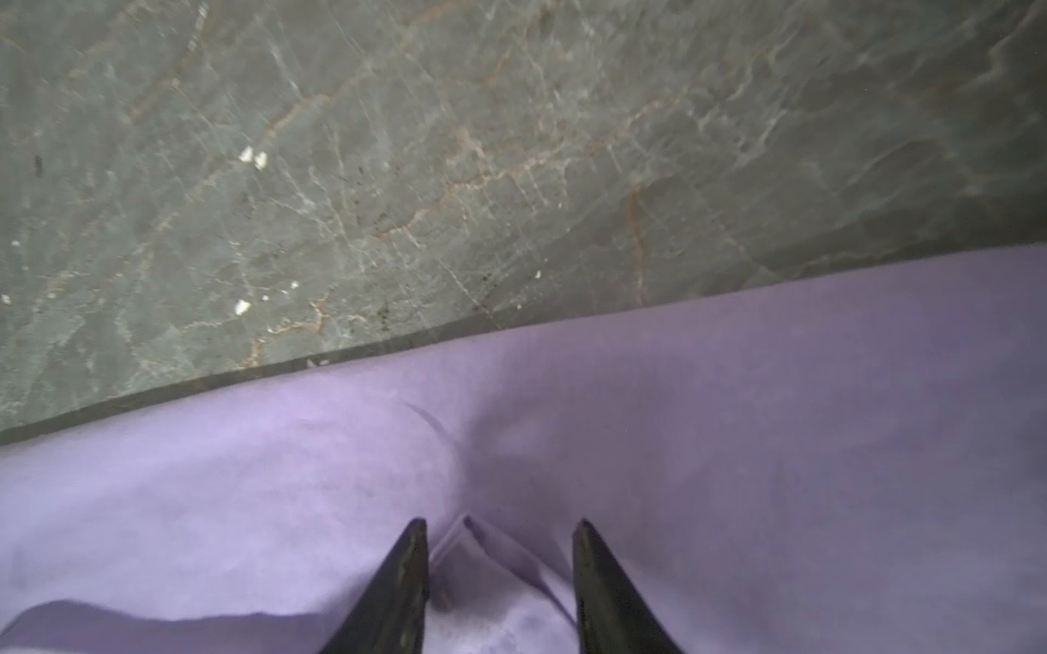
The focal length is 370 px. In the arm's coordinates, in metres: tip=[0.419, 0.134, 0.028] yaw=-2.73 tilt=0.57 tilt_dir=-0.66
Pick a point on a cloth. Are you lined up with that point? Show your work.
Cloth: pixel (794, 441)
Spot straight below the gripper: (510, 512)
Error right in the image ≈ 0.072 m
Error up in the image ≈ 0.024 m
Image right, in the arm's axes = (cos(yaw), sin(yaw)) = (cos(-2.73), sin(-2.73)) = (-0.916, -0.400)
Image up, in the arm's axes = (-sin(yaw), cos(yaw)) = (0.400, -0.916)
Move = error right × image right + error up × image up = 0.072 × (-0.916, -0.400) + 0.024 × (0.400, -0.916) = (-0.056, -0.051) m
Target = tip + move = (0.419, 0.134) + (-0.056, -0.051) = (0.363, 0.083) m
Distance to move = √((-0.056)² + (-0.051)²) = 0.076 m
Lined up (within 0.02 m)? 0.076 ≥ 0.02, so no
